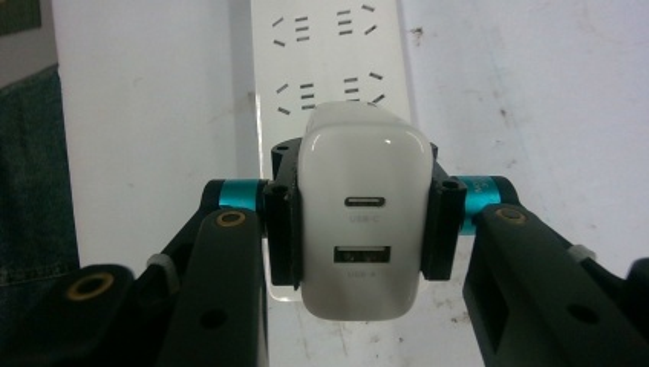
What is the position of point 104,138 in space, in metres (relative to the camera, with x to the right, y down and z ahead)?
(-0.157, -0.032, 0.236)

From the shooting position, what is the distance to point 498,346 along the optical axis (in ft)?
0.212

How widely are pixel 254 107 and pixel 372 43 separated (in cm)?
8.7

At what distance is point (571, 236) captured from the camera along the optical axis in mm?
191

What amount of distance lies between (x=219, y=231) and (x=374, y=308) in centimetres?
4.8

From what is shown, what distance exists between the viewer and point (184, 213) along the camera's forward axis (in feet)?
0.727

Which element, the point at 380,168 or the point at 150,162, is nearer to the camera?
the point at 380,168

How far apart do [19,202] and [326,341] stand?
0.335m

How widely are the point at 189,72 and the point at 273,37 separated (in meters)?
0.075

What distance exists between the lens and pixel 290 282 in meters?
0.089

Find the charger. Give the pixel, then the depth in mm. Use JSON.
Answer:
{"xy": [360, 222], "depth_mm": 84}

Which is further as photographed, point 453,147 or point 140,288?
point 453,147

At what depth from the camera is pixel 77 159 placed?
0.777 feet

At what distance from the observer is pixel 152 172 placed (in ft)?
0.749

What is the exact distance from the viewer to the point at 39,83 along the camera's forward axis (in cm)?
34.4

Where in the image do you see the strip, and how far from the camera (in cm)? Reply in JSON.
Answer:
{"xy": [325, 52], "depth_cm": 19.2}

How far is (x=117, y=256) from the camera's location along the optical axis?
0.224 m

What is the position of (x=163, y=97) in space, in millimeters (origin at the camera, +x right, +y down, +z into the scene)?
(-114, -61, 234)

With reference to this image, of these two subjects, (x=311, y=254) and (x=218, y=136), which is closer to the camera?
(x=311, y=254)
